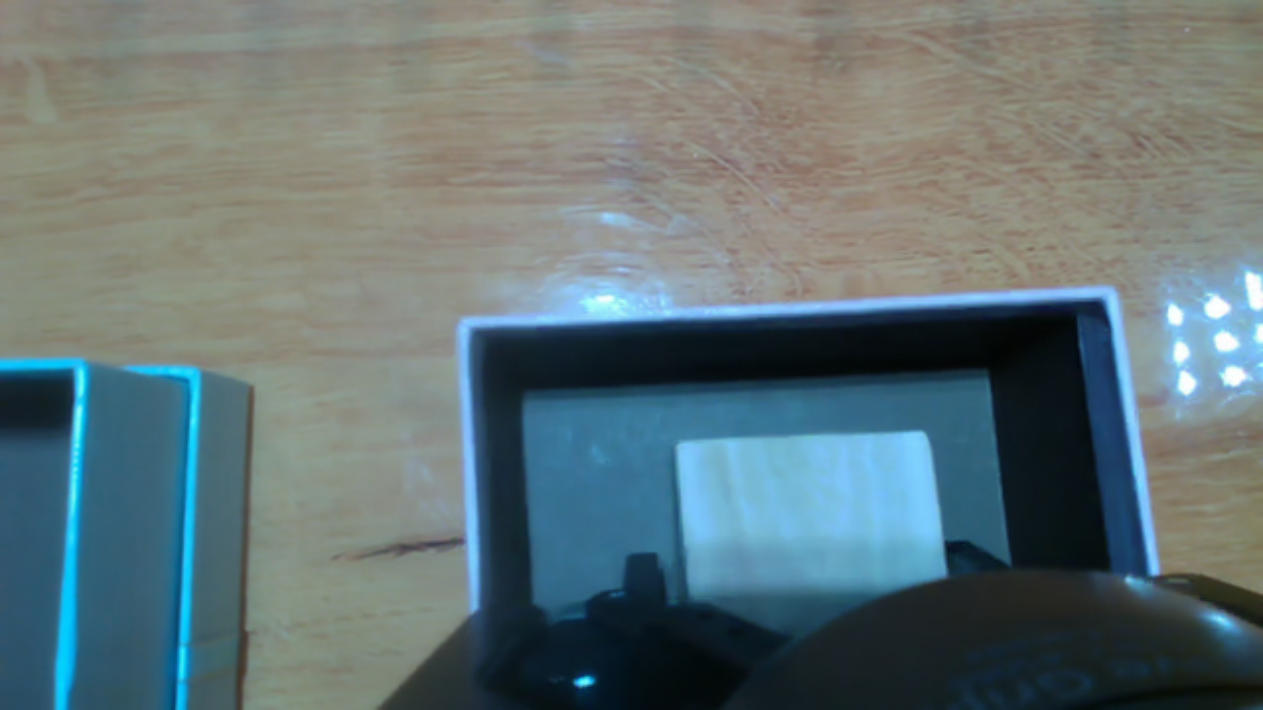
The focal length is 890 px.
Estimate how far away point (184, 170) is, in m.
0.279
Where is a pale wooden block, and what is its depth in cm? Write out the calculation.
Location: (810, 509)
Edges: (683, 540), (941, 525)
Span in the image = √((941 − 683)² + (540 − 525)²) = 258 px
Actual span ≈ 5.6 cm
Distance from the camera = focal length × actual span ÷ span in the image = 890 × 5.6 ÷ 258 = 19.3 cm
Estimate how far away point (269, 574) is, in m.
0.262
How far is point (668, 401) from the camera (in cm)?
26.2
